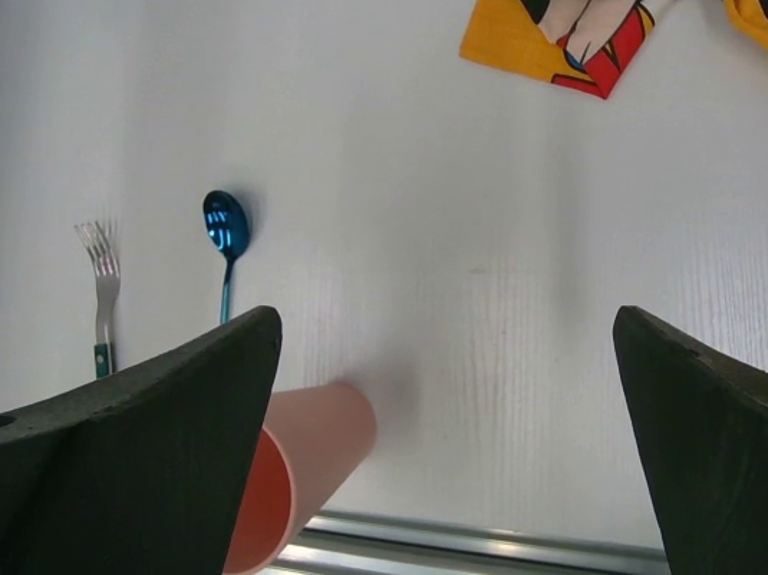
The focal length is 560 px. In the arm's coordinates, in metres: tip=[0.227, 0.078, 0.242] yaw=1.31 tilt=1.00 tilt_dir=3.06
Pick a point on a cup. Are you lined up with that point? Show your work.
Cup: at (317, 438)
Spot straight below the gripper: (546, 302)
Gap right in the image: about -0.115 m
Gap up in the image: about -0.074 m
Image right, in the arm's axes = (cos(yaw), sin(yaw)) = (cos(1.31), sin(1.31)) = (0.258, 0.966)
Image up, in the arm's axes = (-sin(yaw), cos(yaw)) = (-0.966, 0.258)
Move = gap right * image right + gap up * image up = -0.115 * (0.258, 0.966) + (-0.074) * (-0.966, 0.258) = (0.042, -0.130) m
Target = tip + move = (0.227, 0.078) + (0.042, -0.130) = (0.269, -0.052) m
Length of the move = sqrt(0.042^2 + (-0.130)^2) = 0.137 m
Lined up (within 0.02 m)? 0.137 >= 0.02, so no
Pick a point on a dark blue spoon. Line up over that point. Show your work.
Dark blue spoon: at (224, 215)
Spot straight below the gripper: (546, 302)
Gap right in the image: about -0.235 m
Gap up in the image: about 0.063 m
Image right, in the arm's axes = (cos(yaw), sin(yaw)) = (cos(1.31), sin(1.31)) = (0.258, 0.966)
Image up, in the arm's axes = (-sin(yaw), cos(yaw)) = (-0.966, 0.258)
Move = gap right * image right + gap up * image up = -0.235 * (0.258, 0.966) + 0.063 * (-0.966, 0.258) = (-0.121, -0.211) m
Target = tip + move = (0.227, 0.078) + (-0.121, -0.211) = (0.106, -0.133) m
Length of the move = sqrt((-0.121)^2 + (-0.211)^2) = 0.243 m
Lined up already (within 0.02 m)? 0.243 >= 0.02, so no
